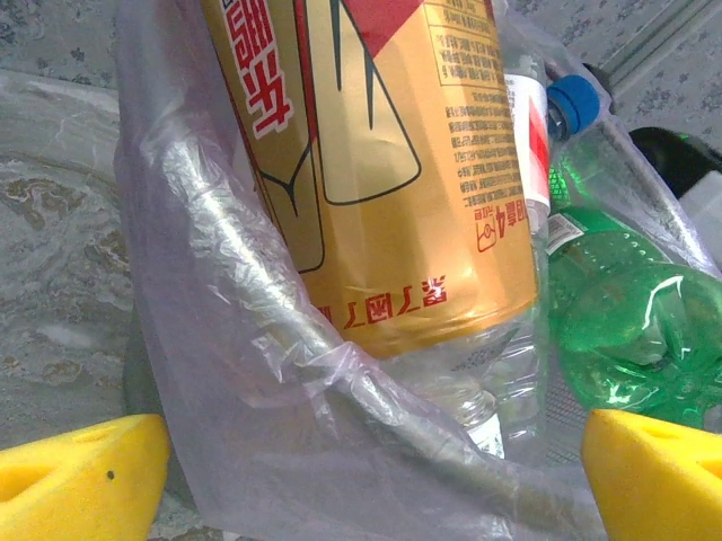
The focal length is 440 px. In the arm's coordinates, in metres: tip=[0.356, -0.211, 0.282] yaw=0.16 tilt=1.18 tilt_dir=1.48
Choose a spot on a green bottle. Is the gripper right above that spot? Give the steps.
Green bottle: pixel (635, 316)
Spot straight below the gripper: (372, 437)
Gap right in the picture ≈ 0.093 m
Gap up in the picture ≈ 0.051 m
Picture right, in the arm's axes = (cos(yaw), sin(yaw)) = (cos(0.16), sin(0.16)) = (0.987, 0.159)
Picture up, in the arm's axes = (-sin(yaw), cos(yaw)) = (-0.159, 0.987)
Move = gap right * picture right + gap up * picture up = 0.093 * (0.987, 0.159) + 0.051 * (-0.159, 0.987) = (0.084, 0.065) m
New position = tip + move = (0.356, -0.211) + (0.084, 0.065) = (0.440, -0.146) m
Length of the move = sqrt(0.084^2 + 0.065^2) = 0.106 m
Lined up (within 0.02 m)? 0.106 >= 0.02, so no
